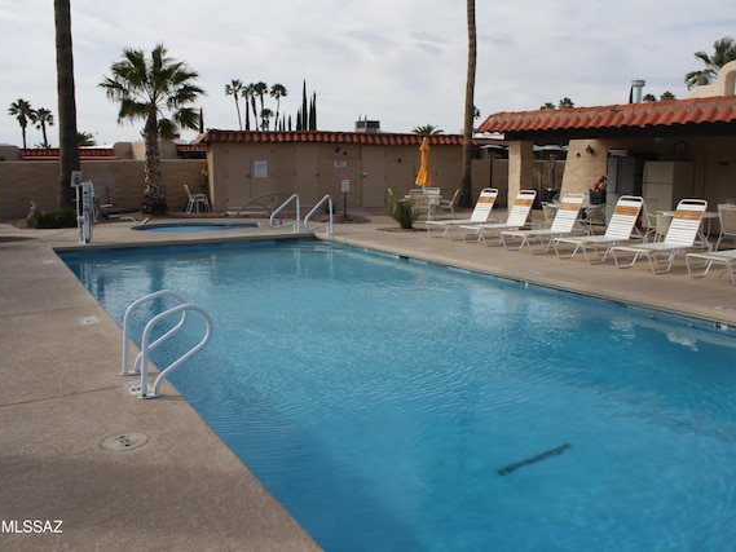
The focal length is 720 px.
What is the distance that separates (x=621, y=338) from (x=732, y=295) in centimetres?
187

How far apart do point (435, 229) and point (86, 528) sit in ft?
49.4

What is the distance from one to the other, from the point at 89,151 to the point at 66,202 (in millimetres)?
17327

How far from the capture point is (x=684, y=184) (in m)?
15.5

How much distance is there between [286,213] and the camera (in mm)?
22344

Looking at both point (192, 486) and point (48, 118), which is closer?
point (192, 486)

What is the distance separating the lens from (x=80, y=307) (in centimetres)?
813

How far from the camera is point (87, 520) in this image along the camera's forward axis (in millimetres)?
3314

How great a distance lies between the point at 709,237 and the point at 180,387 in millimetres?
12044

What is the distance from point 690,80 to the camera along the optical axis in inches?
1799

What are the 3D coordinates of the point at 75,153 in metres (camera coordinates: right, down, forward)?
(-7.56, -3.18, 18.69)

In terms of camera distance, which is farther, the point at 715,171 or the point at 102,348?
the point at 715,171

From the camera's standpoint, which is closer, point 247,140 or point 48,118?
point 247,140

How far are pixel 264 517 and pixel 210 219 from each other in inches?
686

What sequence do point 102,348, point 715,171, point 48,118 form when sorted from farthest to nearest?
1. point 48,118
2. point 715,171
3. point 102,348

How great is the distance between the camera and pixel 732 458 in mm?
5098

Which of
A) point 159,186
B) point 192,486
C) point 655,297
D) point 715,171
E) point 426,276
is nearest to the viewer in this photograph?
point 192,486

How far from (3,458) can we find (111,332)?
9.90ft

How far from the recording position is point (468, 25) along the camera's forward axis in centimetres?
2291

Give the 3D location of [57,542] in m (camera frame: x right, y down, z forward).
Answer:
(-1.34, 1.15, 3.12)

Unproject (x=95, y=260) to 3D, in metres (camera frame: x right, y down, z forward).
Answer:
(-5.26, -0.30, 13.94)

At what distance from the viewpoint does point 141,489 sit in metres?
3.62

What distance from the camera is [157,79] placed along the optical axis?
19.8 meters
